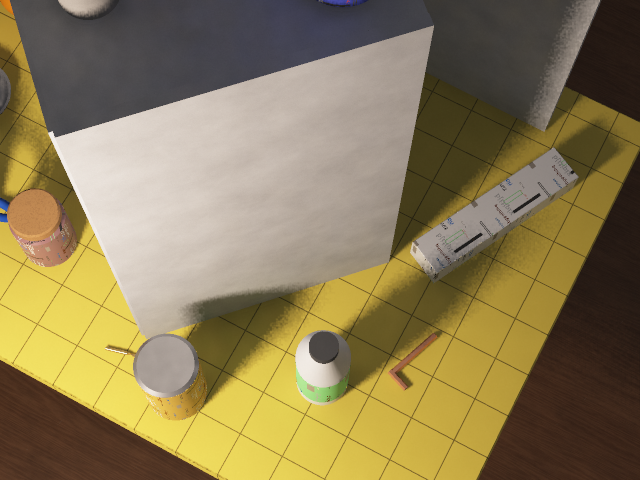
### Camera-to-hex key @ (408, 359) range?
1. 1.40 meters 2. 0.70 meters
1

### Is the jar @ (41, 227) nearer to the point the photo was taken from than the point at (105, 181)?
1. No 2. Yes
1

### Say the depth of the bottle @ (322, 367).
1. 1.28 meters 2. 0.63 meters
1

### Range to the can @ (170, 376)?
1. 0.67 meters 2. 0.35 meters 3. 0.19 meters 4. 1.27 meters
4

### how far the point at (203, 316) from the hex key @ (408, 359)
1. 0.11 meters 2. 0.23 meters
2

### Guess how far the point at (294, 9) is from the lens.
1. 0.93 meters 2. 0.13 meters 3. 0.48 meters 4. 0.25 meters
1

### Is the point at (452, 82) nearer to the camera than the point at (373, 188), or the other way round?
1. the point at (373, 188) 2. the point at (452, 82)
1

